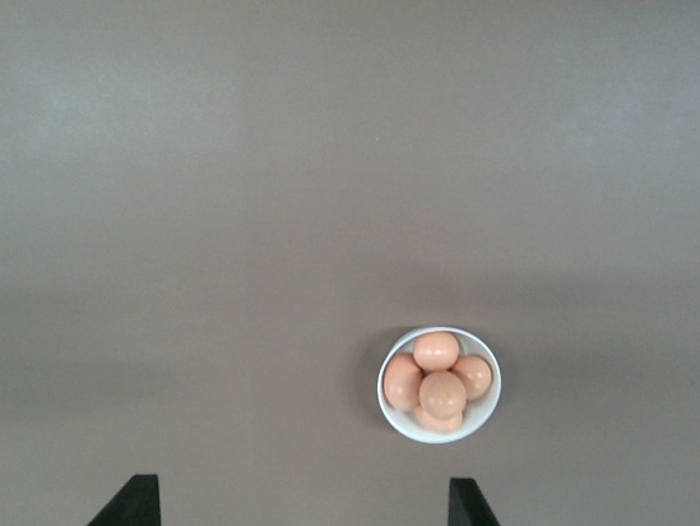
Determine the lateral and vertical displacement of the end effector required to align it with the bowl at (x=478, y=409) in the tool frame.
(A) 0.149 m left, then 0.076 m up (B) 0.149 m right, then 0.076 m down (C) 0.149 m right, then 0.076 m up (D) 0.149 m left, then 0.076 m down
(B) 0.149 m right, then 0.076 m down
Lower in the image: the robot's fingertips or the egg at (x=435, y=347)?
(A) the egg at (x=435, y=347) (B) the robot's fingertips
(B) the robot's fingertips
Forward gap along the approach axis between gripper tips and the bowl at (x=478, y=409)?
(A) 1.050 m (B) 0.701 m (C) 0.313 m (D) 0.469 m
(C) 0.313 m
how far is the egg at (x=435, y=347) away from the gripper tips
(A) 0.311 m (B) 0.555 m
(A) 0.311 m
